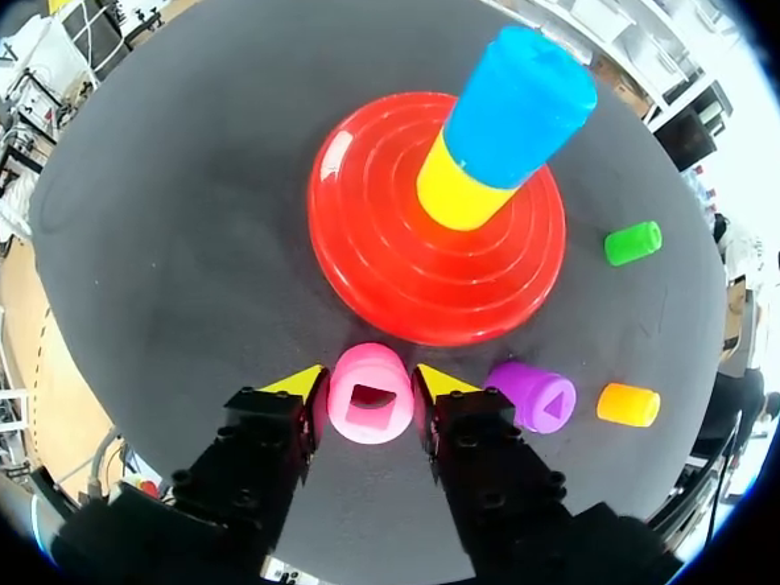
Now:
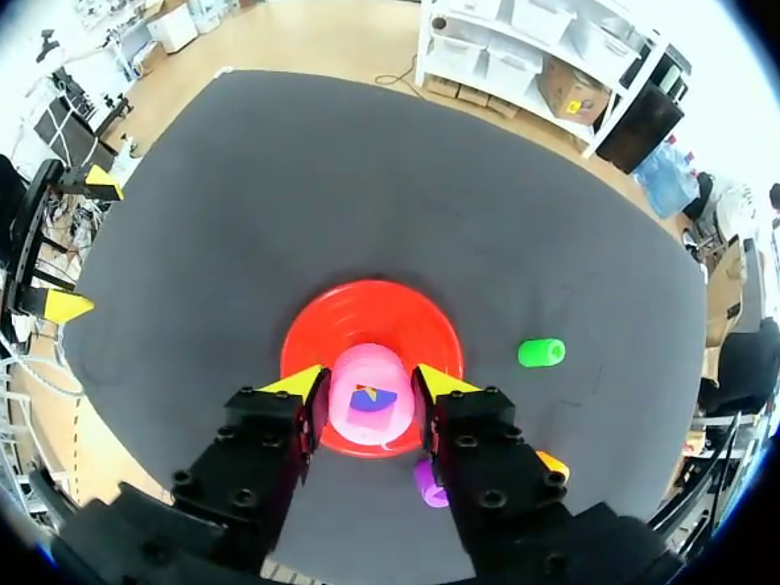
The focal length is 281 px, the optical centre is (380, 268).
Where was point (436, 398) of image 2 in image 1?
on the gripper
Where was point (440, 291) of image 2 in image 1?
hidden
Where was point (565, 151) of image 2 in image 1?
hidden
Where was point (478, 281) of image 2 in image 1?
[565, 155]
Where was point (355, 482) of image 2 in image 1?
hidden
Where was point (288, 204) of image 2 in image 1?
[359, 36]
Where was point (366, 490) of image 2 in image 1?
hidden
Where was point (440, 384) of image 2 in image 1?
on the gripper
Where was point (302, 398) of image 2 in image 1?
on the gripper
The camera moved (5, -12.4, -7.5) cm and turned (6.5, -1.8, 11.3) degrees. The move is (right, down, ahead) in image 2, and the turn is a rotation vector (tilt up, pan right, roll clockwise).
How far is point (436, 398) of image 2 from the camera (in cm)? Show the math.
In image 1: it moves with the camera, so can't triangulate
Depth ~ 8.7 cm
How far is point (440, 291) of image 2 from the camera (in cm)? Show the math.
In image 1: hidden, so can't triangulate
Depth ~ 27.5 cm
